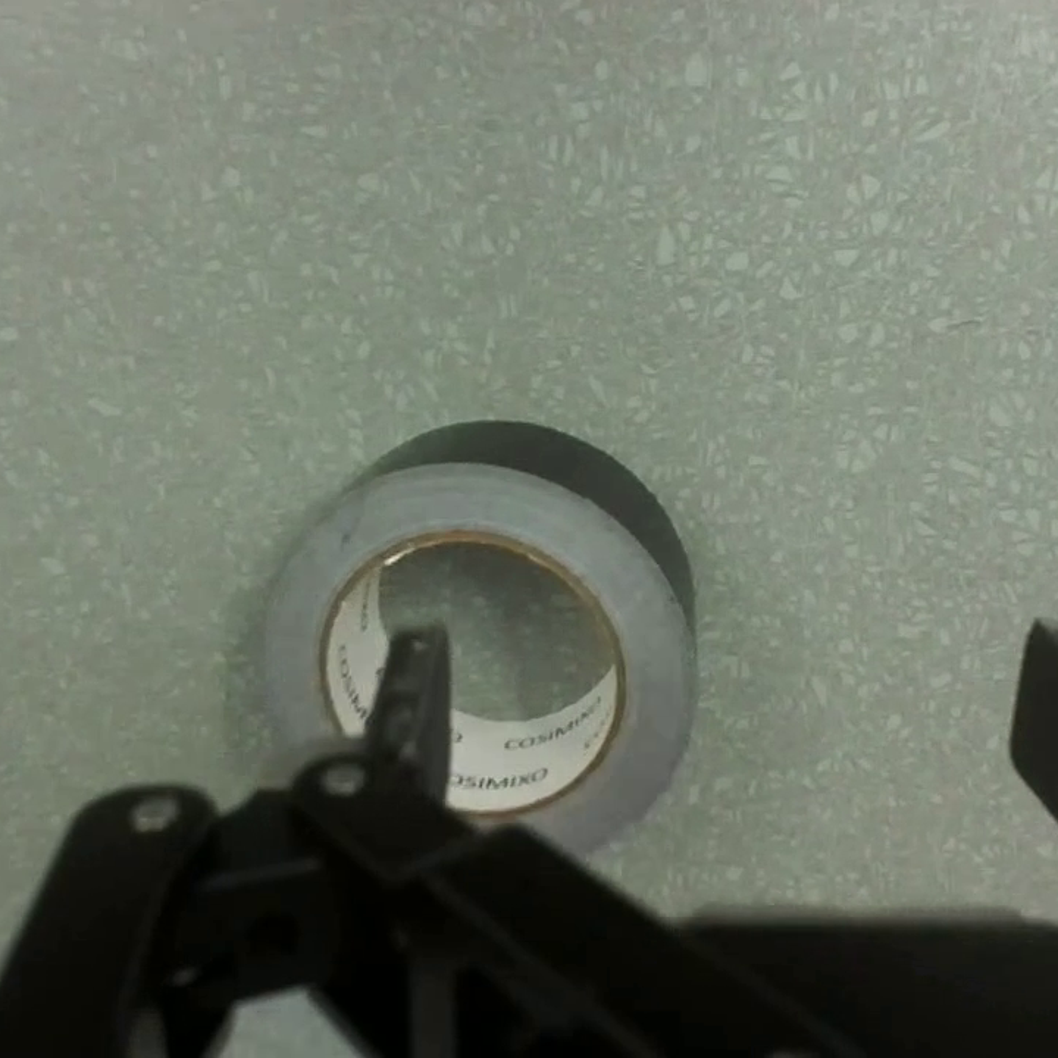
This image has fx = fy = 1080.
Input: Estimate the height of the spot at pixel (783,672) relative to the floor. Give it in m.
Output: 0.000
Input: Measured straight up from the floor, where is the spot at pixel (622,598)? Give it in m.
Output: 0.053
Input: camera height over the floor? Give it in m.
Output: 0.302
